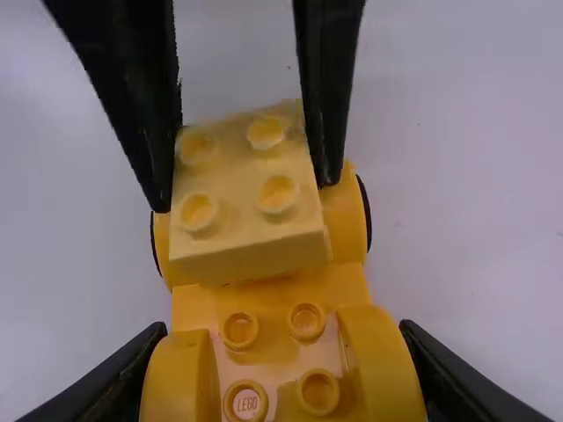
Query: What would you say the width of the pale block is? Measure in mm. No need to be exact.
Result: 31 mm
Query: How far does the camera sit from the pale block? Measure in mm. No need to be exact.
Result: 72 mm
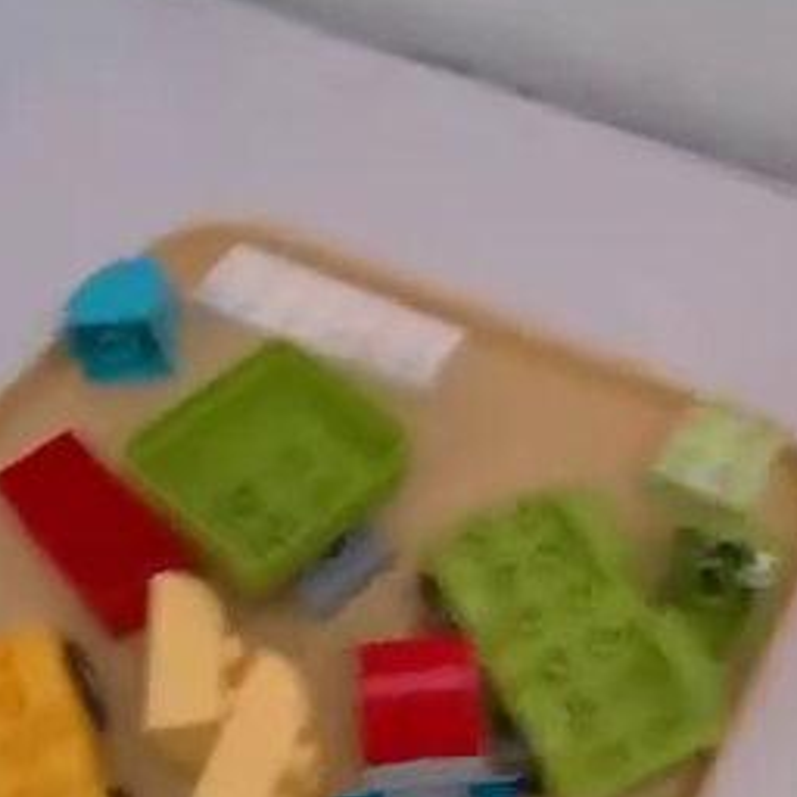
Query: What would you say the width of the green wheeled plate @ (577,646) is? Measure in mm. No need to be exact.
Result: 51 mm
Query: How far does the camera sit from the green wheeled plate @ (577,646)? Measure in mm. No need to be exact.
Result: 340 mm
